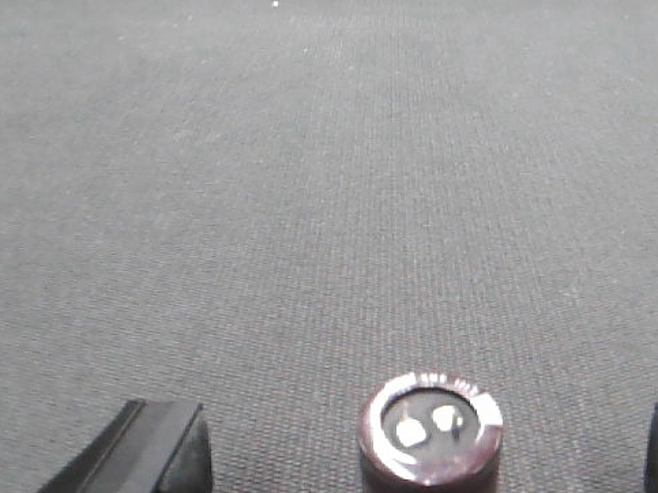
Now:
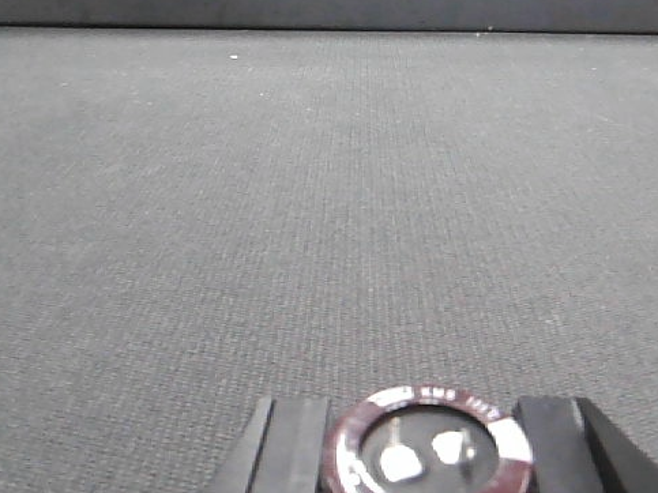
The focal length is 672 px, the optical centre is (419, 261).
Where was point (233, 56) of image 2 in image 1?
[275, 2]
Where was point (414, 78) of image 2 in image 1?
[450, 29]
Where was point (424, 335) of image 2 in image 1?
[461, 305]
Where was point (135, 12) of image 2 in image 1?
out of view
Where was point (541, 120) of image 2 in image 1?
[570, 80]
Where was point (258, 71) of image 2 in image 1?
[300, 22]
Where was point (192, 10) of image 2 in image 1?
out of view
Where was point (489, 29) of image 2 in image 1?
out of view
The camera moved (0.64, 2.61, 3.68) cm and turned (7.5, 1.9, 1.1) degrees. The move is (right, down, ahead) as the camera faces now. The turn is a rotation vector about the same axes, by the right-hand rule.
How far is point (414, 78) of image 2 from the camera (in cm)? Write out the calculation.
Same point in image 1: (450, 29)
Lens distortion: small
Without the rotation = (450, 29) rotated by (-7.5, -1.9, -1.1) degrees = (423, 124)
Parallax in y = 124 - 78 = 46 px
Pixels from centre = 124 - 261 = -137 px
Depth = (focal length * move down - pixels from centre * move ahead) / parallax = (672 * 2.61 - (-137) * 3.68) / 46 = (1753.92 - (-504.16)) / 46 = 2258.08 / 46 = 49.1 cm
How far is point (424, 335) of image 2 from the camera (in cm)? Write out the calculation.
Same point in image 1: (461, 305)
Lens distortion: small
Without the rotation = (461, 305) rotated by (-7.5, -1.9, -1.1) degrees = (441, 394)
Parallax in y = 394 - 335 = 59 px
Pixels from centre = 394 - 261 = 133 px
Depth = (focal length * move down - pixels from centre * move ahead) / parallax = (672 * 2.61 - 133 * 3.68) / 59 = (1753.92 - 489.44) / 59 = 1264.48 / 59 = 21.4 cm
